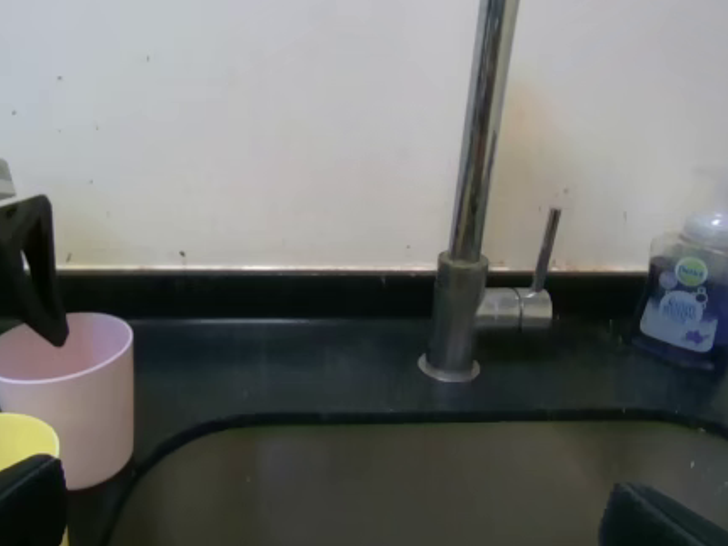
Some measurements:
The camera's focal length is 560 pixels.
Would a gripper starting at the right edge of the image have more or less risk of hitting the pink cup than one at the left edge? Less
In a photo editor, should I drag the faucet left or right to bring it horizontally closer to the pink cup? Left
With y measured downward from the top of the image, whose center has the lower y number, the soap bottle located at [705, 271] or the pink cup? The soap bottle
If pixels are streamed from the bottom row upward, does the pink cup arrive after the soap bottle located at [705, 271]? No
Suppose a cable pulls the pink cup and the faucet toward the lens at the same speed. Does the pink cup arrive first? Yes
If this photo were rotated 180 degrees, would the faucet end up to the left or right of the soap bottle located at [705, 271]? Right
